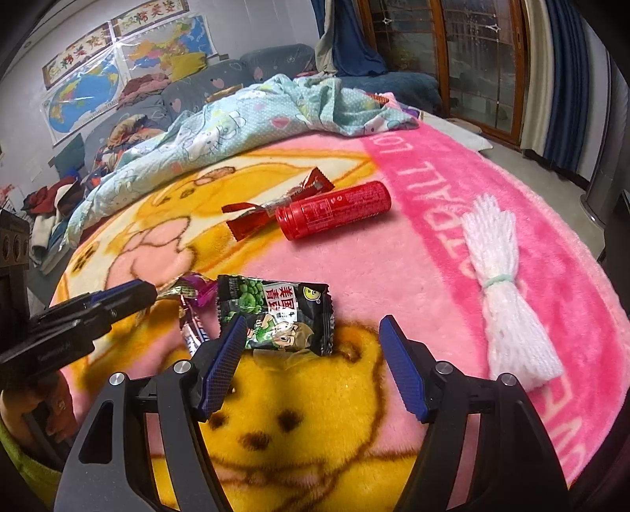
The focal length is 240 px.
Prompt: Check if the point at (442, 75) is closer to camera than the point at (309, 192).
(A) Yes
(B) No
Response: (B)

Prompt: How much is the distance from the point at (162, 278) to the point at (309, 192)?
(A) 10.4 inches
(B) 16.1 inches
(C) 6.8 inches
(D) 24.9 inches
Response: (C)

Prompt: I need the actual distance from the point at (118, 171) to the point at (294, 350), not the on-screen one.
(A) 45.3 inches
(B) 24.3 inches
(C) 84.4 inches
(D) 157.1 inches
Response: (B)

Prompt: how much deeper in the frame is the point at (118, 171) than the point at (294, 350)
(A) 11.6 inches
(B) 7.6 inches
(C) 3.3 inches
(D) 5.0 inches
Response: (A)

